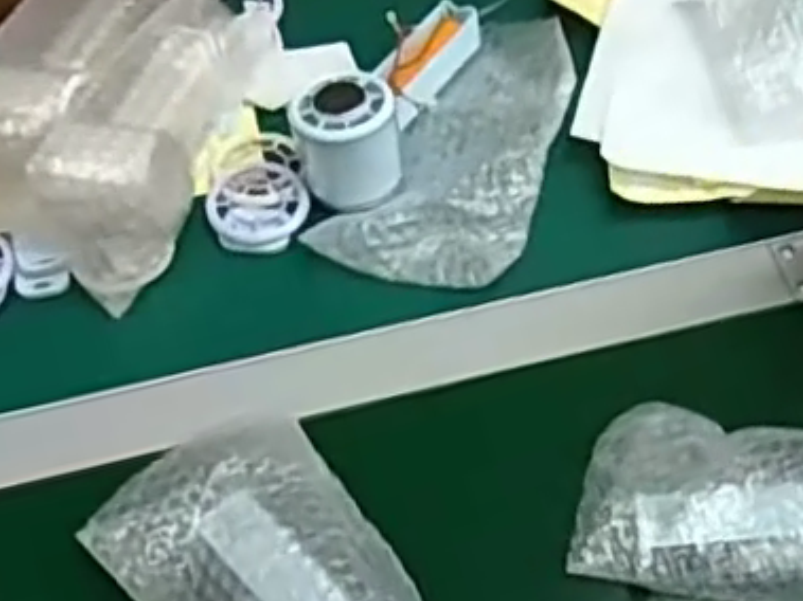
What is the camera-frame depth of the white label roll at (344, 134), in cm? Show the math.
Edges: (344, 73), (344, 212)
Real size across the view ≈ 7.8 cm
Size in pixels = 212 - 73 = 139 px
Focal length ≈ 1230 px
Depth = focal length · real size / size in pixels = 1230 · 7.8 / 139 = 69.0 cm
